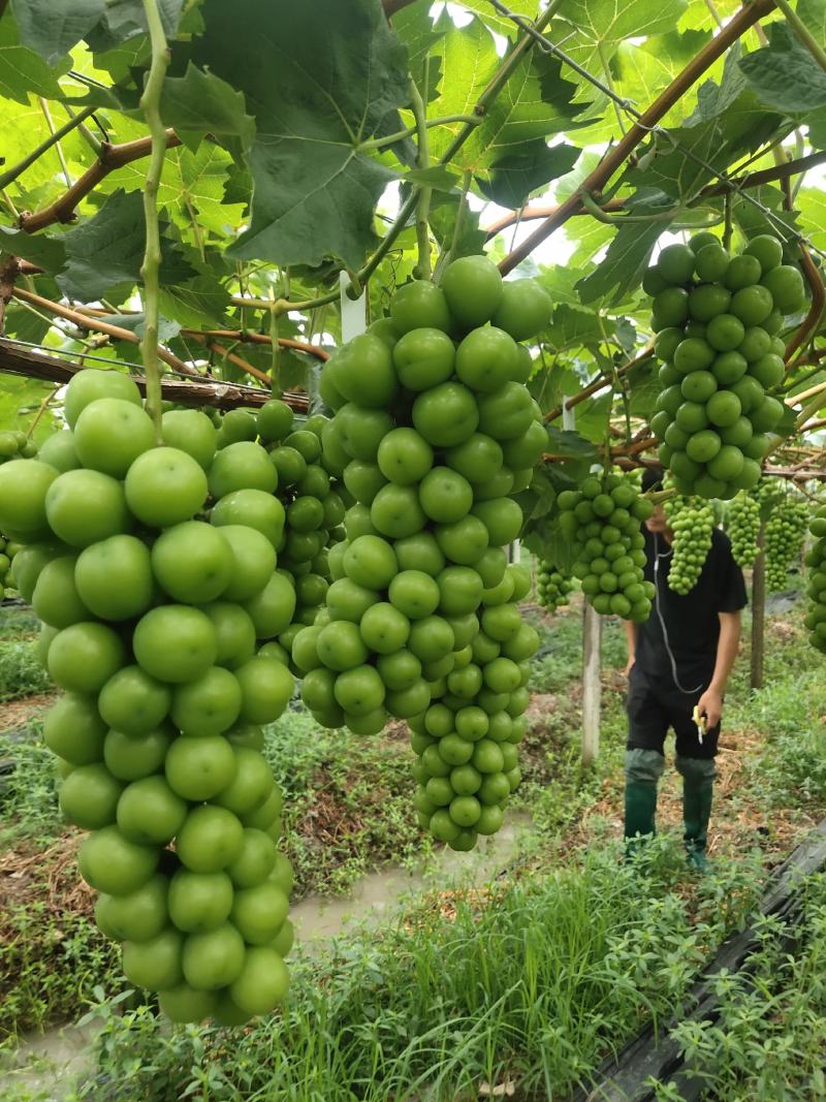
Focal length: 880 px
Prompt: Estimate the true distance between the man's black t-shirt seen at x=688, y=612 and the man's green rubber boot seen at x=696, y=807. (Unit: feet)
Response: Approximately 2.6ft

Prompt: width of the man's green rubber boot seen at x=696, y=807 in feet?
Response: Approximately 0.4ft

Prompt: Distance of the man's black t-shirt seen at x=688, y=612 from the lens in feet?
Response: Approximately 11.6ft

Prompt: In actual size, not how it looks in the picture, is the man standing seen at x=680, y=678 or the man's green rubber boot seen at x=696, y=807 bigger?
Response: The man standing

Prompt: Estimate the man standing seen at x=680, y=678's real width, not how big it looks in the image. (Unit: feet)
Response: Approximately 1.3ft

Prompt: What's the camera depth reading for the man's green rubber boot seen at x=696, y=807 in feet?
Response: Approximately 11.8ft

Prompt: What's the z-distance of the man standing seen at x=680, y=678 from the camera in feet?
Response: Approximately 11.6ft

